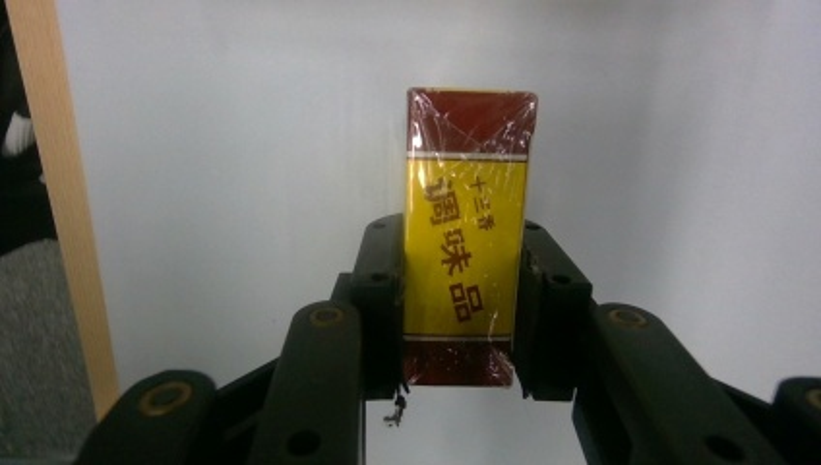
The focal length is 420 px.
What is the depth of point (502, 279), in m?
0.089
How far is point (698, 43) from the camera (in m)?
0.188
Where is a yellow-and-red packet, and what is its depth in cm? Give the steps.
Pixel: (471, 126)
Endpoints: (464, 383), (472, 91)
Size in pixels = sqrt((472 - 464)^2 + (383 - 91)^2) = 292 px
Real size: about 6.2 cm
Depth = focal length * real size / size in pixels = 420 * 6.2 / 292 = 8.9 cm
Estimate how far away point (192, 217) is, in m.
0.207
